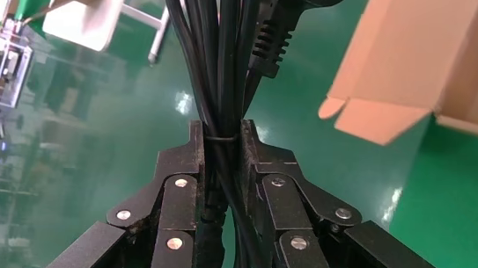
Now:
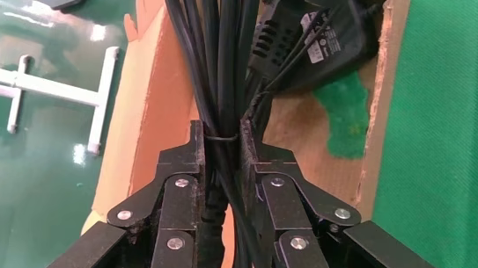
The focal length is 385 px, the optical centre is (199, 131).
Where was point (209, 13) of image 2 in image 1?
moved
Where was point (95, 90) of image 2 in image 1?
hidden
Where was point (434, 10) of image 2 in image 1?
out of view
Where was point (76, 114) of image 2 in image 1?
hidden
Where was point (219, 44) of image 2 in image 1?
moved
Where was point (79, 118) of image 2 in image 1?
hidden
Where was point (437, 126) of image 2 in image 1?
out of view
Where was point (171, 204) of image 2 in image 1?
on the gripper
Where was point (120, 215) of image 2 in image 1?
on the gripper
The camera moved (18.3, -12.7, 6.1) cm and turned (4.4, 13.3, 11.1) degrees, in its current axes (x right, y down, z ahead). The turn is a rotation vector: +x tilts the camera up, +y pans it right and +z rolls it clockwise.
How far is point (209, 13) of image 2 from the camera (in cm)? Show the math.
Same point in image 1: it moved, so can't triangulate
Depth by eye ≈ 14.0 cm
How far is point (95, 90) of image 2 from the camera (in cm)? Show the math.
Same point in image 1: hidden, so can't triangulate
Depth by eye ≈ 184.0 cm
